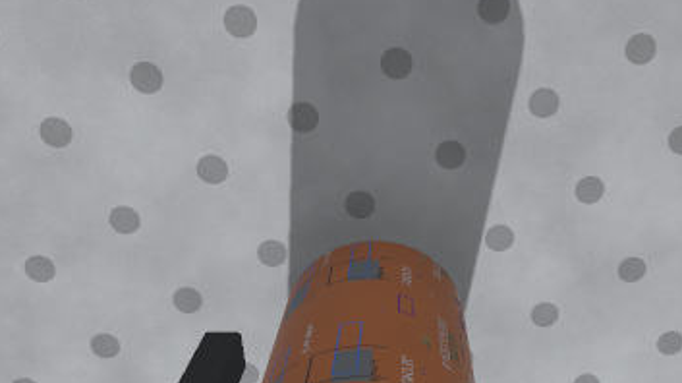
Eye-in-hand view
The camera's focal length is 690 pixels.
From the lens, point (14, 105) is about 28 centimeters away.
Ranking point (288, 22) and point (56, 287) by depth, the farther comes out as point (56, 287).
Relative to the camera, point (460, 351) sits at a depth of 23 centimeters.
The distance between the camera and point (456, 18) comes out to 25 centimeters.
